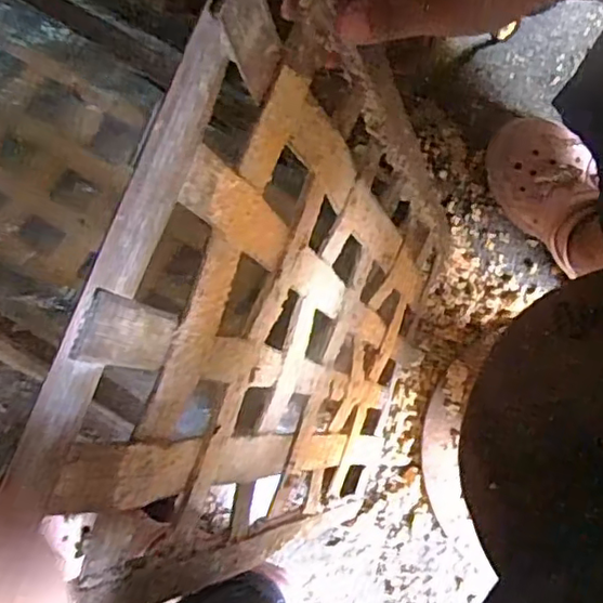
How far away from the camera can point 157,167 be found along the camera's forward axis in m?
0.24

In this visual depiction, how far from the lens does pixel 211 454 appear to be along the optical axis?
14.50 inches

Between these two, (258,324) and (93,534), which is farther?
(258,324)

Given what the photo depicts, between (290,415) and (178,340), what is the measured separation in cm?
18.6

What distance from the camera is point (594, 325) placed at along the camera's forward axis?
1.513 ft

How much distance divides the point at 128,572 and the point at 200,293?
0.446 ft

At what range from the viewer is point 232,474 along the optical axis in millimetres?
399

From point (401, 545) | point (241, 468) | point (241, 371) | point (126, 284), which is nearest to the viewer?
point (126, 284)

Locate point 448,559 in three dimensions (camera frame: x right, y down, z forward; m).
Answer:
(0.159, 0.277, 0.698)

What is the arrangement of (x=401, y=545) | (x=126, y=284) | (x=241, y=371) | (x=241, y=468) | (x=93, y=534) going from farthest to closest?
1. (x=401, y=545)
2. (x=241, y=468)
3. (x=241, y=371)
4. (x=93, y=534)
5. (x=126, y=284)

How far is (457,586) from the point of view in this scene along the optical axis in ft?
2.27

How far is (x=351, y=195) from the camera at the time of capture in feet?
1.41

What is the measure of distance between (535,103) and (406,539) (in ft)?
1.70

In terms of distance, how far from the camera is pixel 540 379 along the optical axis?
0.46m

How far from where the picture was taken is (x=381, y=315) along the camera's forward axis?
1.987ft

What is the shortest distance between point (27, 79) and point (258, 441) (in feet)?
1.75

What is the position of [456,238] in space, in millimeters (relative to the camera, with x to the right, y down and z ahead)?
(180, -72, 752)

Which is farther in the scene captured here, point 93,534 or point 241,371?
point 241,371

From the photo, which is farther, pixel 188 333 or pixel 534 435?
pixel 534 435

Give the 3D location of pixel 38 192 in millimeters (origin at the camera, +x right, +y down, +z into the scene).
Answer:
(-272, -114, 719)

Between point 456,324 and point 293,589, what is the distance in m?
0.34

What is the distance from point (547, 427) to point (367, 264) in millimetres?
177

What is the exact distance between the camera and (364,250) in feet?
1.62
